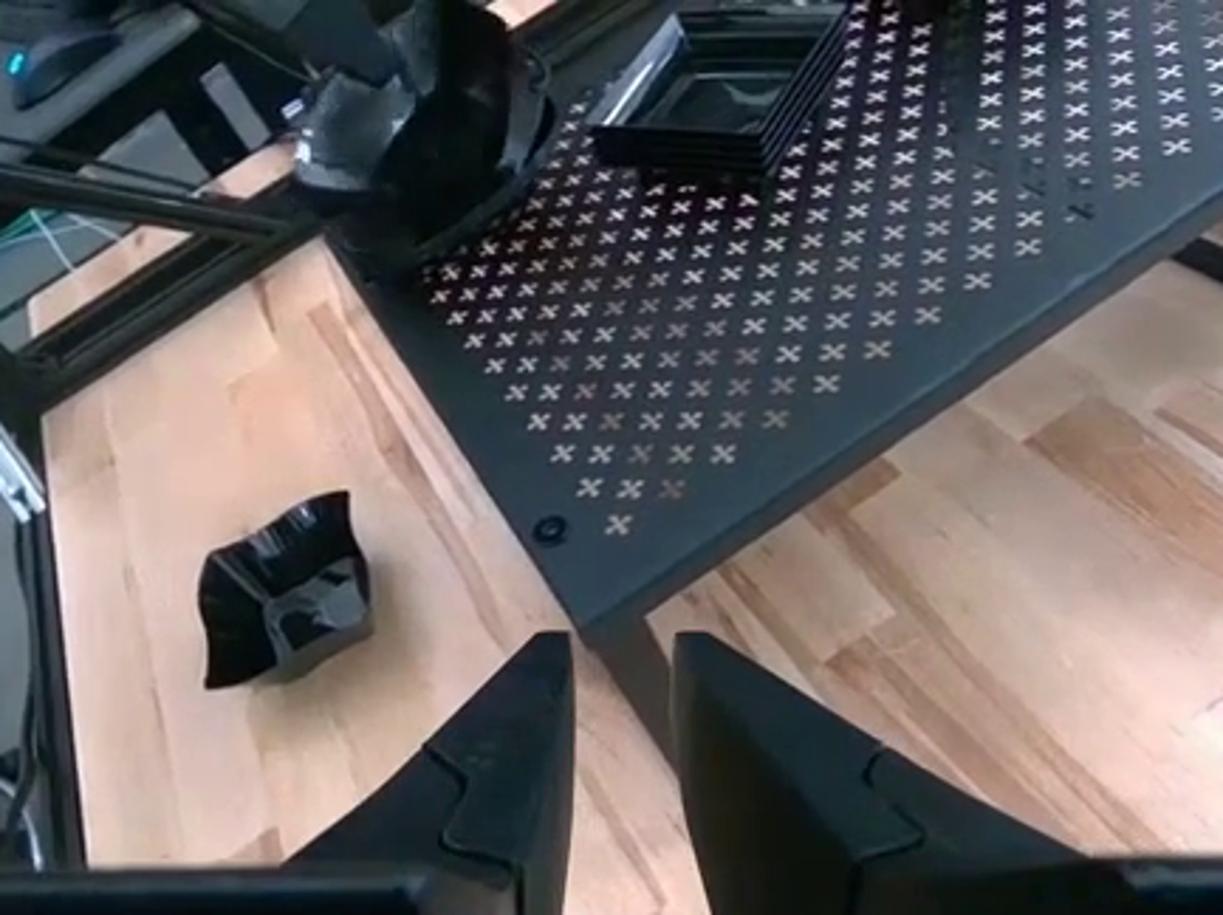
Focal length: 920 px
Q: How far should the jaws open to grab the glossy black wavy-rimmed square dish at (286,580)?
[A] 8.3 cm
[B] 13.8 cm
A: A
Q: From the camera, how far is the glossy black wavy-rimmed square dish at (286,580)?
[A] 25.0 cm
[B] 44.4 cm
A: B
